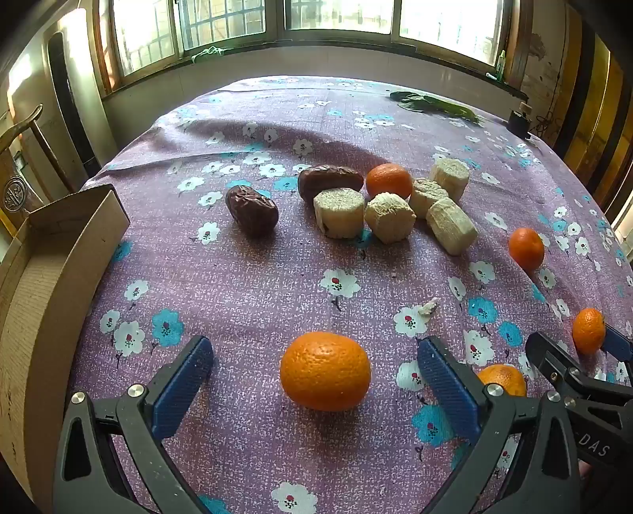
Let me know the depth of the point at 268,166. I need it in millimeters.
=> 213 millimeters
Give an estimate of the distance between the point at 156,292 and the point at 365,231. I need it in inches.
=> 5.7 inches
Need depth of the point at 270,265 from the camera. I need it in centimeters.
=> 14.4 centimeters
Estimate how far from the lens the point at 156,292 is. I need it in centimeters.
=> 13.0 centimeters
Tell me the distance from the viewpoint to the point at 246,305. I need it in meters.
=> 0.127 meters
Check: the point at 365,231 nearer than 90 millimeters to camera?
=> nope
